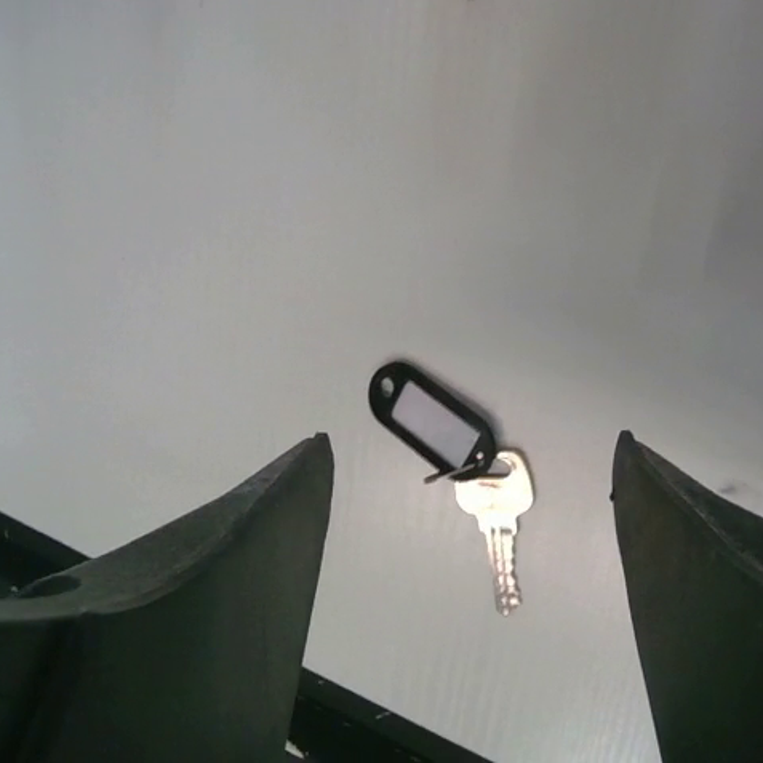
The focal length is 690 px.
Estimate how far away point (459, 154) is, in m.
0.201
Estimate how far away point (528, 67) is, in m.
0.188
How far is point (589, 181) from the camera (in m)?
0.185
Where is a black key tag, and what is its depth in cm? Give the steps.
Pixel: (418, 407)
Opposite edges: (386, 365), (478, 475)
Size in pixels = sqrt((478 - 386)^2 + (475 - 365)^2) = 143 px
True size: about 4.6 cm
Distance = focal length * true size / size in pixels = 690 * 4.6 / 143 = 22.2 cm
